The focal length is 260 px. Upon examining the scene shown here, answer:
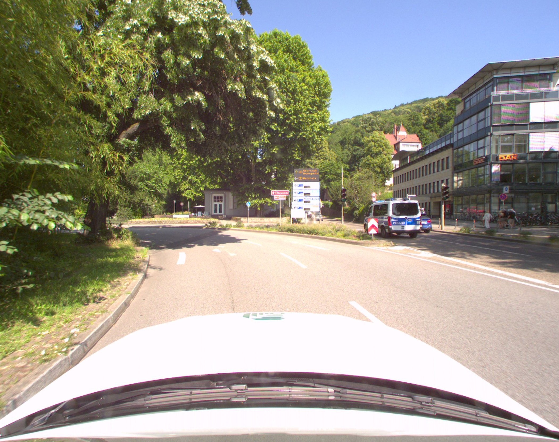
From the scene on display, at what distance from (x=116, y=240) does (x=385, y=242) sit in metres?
12.9

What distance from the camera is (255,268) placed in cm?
748

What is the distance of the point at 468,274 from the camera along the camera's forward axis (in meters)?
6.79

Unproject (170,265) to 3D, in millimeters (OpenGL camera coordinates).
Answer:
(-3495, -1398, -7997)

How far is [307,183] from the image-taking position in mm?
21016

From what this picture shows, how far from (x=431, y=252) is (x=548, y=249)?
5.44 metres

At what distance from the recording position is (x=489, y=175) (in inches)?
1270

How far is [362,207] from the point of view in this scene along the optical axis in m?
41.1

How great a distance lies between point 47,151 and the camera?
4263 mm

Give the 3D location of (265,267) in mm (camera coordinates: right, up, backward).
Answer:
(-461, -1341, -7529)

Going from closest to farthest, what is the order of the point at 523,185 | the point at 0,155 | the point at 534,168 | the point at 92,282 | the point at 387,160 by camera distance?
the point at 0,155
the point at 92,282
the point at 523,185
the point at 534,168
the point at 387,160

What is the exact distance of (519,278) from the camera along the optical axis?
20.9 ft

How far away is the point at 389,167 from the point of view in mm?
81728

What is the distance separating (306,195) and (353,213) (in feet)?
82.8

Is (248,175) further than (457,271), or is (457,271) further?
(248,175)

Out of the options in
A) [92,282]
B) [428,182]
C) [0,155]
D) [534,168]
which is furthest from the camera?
[428,182]

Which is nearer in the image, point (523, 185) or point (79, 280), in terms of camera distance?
point (79, 280)

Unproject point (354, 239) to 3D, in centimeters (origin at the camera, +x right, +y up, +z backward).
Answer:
(394, -96, -1419)

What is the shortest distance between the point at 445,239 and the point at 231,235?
13495 millimetres

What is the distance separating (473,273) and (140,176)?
46.6m

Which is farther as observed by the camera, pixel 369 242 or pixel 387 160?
pixel 387 160

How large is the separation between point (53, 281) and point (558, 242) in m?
19.1

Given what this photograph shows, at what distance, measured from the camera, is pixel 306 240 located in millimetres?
15007
